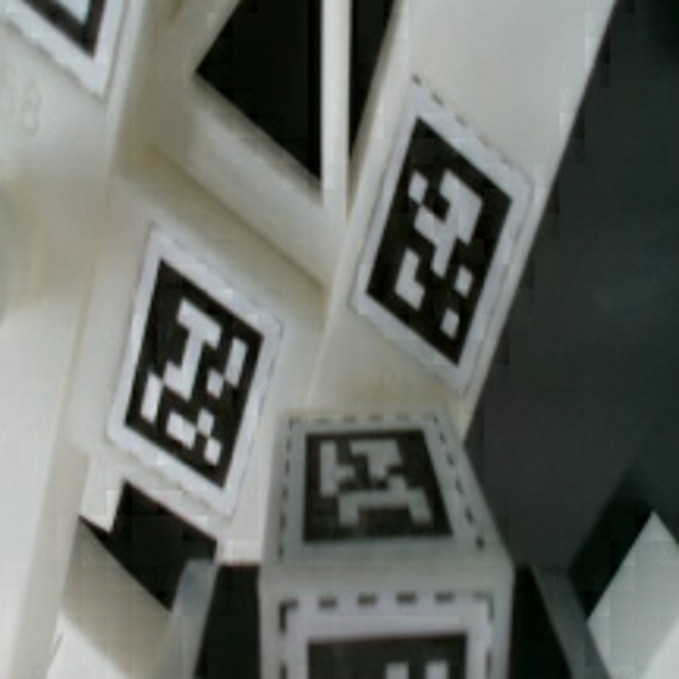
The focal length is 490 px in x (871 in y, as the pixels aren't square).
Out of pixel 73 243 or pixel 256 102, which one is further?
pixel 256 102

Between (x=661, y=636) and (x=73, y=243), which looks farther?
(x=661, y=636)

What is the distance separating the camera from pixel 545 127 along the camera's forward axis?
0.088 m

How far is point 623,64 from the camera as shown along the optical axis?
0.184m

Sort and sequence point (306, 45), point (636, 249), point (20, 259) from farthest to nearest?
point (636, 249), point (306, 45), point (20, 259)

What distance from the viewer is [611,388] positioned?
0.209 m

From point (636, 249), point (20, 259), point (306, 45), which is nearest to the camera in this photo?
point (20, 259)

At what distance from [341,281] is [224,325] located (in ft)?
0.072

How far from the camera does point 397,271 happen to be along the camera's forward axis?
9.1 cm

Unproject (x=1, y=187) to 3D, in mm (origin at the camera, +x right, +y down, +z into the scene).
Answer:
(-55, -14, 81)

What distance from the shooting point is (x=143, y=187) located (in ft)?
0.285

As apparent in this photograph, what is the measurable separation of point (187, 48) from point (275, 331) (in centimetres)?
3.3

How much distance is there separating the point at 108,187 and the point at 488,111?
0.066 m

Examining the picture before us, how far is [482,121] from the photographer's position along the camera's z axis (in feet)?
0.285

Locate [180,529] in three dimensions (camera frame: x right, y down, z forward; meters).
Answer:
(-0.067, 0.045, 0.209)

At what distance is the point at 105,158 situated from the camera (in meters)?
0.084

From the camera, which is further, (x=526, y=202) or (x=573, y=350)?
(x=573, y=350)

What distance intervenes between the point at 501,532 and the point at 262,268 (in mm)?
162

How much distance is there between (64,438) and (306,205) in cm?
5.3

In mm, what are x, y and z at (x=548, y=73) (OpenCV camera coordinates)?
(36, -26, 86)

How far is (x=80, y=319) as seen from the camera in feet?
0.291

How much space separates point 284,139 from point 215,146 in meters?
0.092

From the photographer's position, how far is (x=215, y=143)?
9.3 cm
